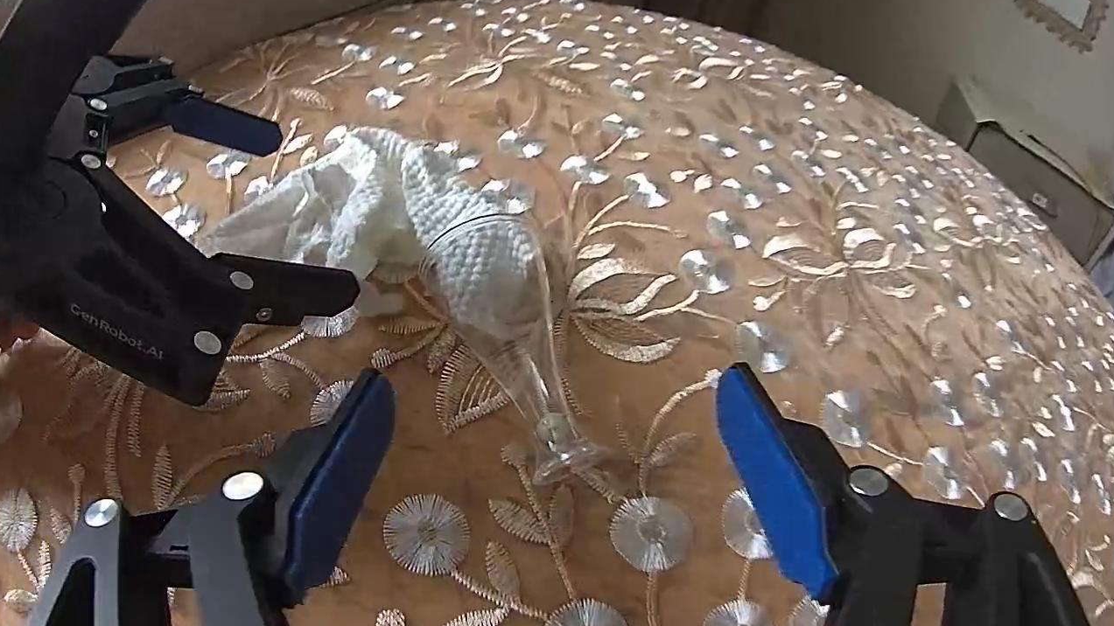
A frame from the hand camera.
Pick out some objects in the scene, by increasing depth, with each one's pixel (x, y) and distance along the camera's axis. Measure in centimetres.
- clear glass: [487, 274]; 17.9 cm
- white cloth: [381, 196]; 19.0 cm

